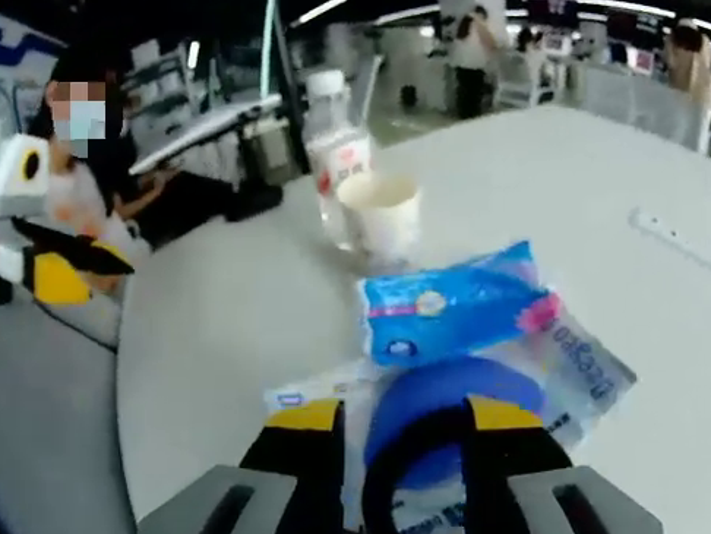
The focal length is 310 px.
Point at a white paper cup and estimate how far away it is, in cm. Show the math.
Position in the image: (381, 214)
Opposite edges: (345, 223), (419, 223)
Size in the image = 419 - 345 = 74 px
True size ~ 5.5 cm
Depth = focal length * true size / size in the image = 310 * 5.5 / 74 = 23.0 cm
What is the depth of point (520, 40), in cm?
225.0
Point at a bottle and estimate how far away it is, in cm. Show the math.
Position in the image: (338, 145)
Opposite edges: (312, 165), (370, 153)
Size in the image = sqrt((370 - 312)**2 + (165 - 153)**2) = 59 px
True size ~ 5.1 cm
Depth = focal length * true size / size in the image = 310 * 5.1 / 59 = 26.8 cm
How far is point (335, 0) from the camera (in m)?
3.160
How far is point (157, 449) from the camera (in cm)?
15.1
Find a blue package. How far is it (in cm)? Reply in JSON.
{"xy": [439, 313], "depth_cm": 20.3}
